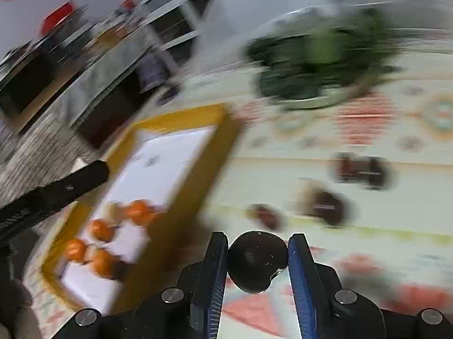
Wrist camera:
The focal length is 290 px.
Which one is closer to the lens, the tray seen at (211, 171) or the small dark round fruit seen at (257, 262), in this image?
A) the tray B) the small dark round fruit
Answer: B)
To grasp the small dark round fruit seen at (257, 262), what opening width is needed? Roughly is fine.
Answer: 1 inch
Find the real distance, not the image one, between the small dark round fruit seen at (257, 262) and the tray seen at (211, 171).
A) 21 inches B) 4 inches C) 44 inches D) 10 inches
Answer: D)
